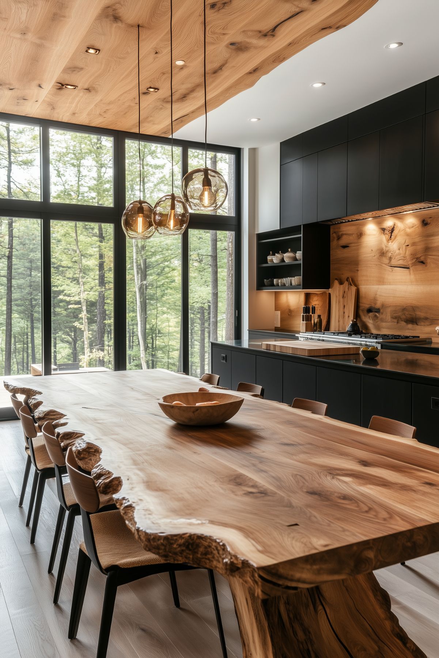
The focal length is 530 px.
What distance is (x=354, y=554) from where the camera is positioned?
1.09 m

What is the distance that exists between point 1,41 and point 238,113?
2.68 metres

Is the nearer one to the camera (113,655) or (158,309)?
(113,655)

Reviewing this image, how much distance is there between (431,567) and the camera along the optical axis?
2.57 m

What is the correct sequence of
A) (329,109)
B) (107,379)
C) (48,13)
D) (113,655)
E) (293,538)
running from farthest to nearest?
(329,109)
(107,379)
(48,13)
(113,655)
(293,538)

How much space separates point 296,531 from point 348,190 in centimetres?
491

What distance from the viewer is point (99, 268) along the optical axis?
5992 mm

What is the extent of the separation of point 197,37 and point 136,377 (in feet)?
7.39

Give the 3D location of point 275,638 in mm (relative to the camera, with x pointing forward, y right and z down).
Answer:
(1432, 153, 843)

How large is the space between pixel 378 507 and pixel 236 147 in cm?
630

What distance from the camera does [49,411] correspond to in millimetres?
2518

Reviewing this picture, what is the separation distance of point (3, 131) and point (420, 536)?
5.65 meters

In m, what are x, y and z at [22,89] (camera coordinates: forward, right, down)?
(4.15, -1.55, -1.89)

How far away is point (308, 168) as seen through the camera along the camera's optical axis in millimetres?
6074

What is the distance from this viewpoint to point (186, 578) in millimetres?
2527

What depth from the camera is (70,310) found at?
19.2ft

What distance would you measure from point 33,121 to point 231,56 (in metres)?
2.93

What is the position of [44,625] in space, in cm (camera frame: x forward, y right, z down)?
(212, -71, 120)

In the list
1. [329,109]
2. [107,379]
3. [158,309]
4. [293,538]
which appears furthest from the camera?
[158,309]

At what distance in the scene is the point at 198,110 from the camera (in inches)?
180

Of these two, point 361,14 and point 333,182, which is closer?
point 361,14

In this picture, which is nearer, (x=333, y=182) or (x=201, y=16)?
(x=201, y=16)

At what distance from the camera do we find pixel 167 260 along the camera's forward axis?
6.46 metres
